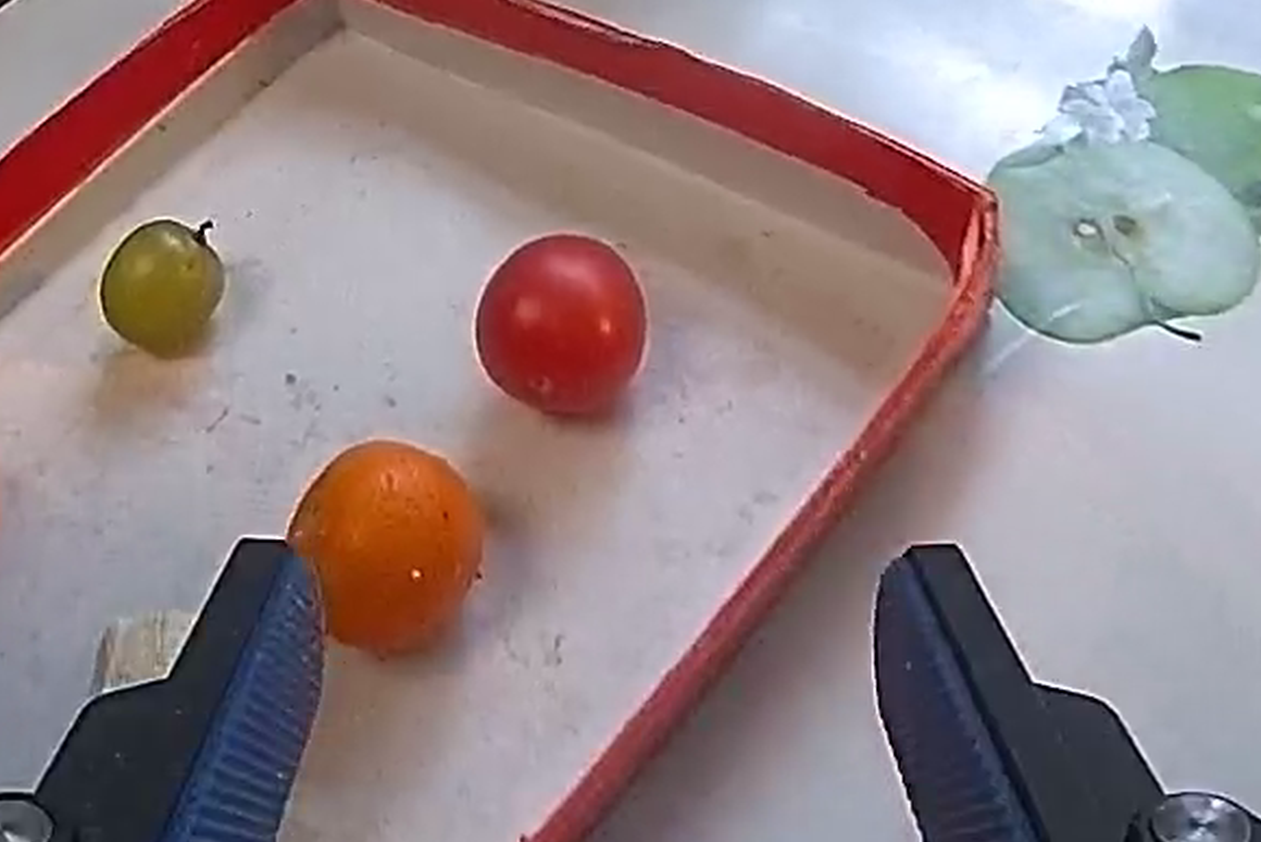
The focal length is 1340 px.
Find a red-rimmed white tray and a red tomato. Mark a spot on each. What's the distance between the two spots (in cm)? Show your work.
Red-rimmed white tray: at (366, 118), depth ≈ 32.5 cm
Red tomato: at (559, 325), depth ≈ 23.8 cm
Difference in the image plane ≈ 6.6 cm
Depth difference = 32.5 - 23.8 = 8.7 cm
Total distance = sqrt(difference in the image plane^2 + depth difference^2) = sqrt(6.6^2 + 8.7^2) = 10.9 cm
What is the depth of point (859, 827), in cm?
19.0
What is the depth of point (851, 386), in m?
0.245
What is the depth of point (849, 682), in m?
0.208
